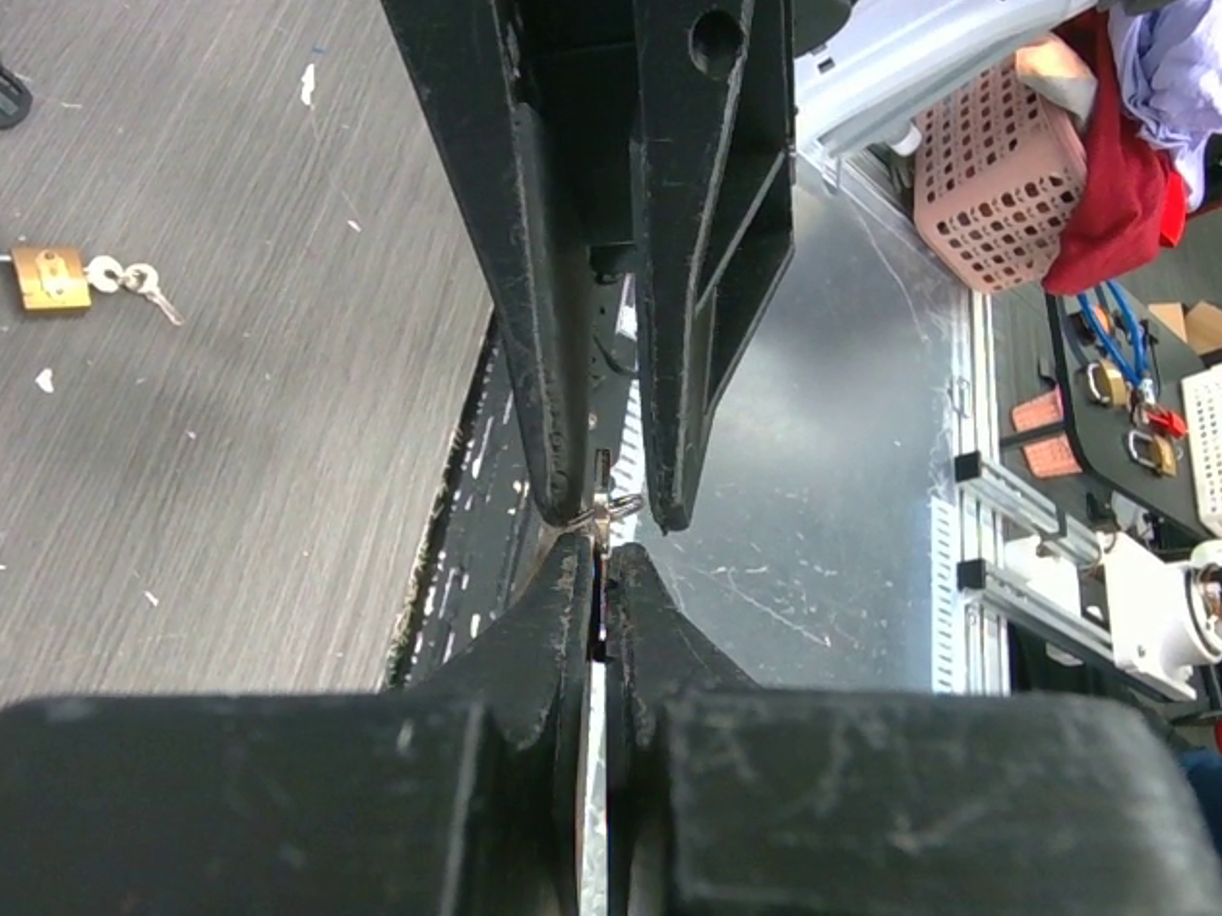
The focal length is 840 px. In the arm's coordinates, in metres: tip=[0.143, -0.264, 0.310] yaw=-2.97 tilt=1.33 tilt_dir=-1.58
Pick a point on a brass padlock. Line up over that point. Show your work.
Brass padlock: pixel (53, 285)
Spot straight below the gripper: (204, 703)
Error right in the picture: about -0.098 m
Error up in the picture: about 0.169 m
Picture right, in the arm's axes = (cos(yaw), sin(yaw)) = (cos(-2.97), sin(-2.97)) = (-0.985, -0.171)
Picture up, in the arm's axes = (-sin(yaw), cos(yaw)) = (0.171, -0.985)
Move = error right * picture right + error up * picture up = -0.098 * (-0.985, -0.171) + 0.169 * (0.171, -0.985) = (0.125, -0.150) m
Goal = tip + move = (0.143, -0.264) + (0.125, -0.150) = (0.268, -0.414) m
Distance to move = sqrt(0.125^2 + (-0.150)^2) = 0.195 m
Lined up to begin with (within 0.02 m)? 0.195 >= 0.02, so no
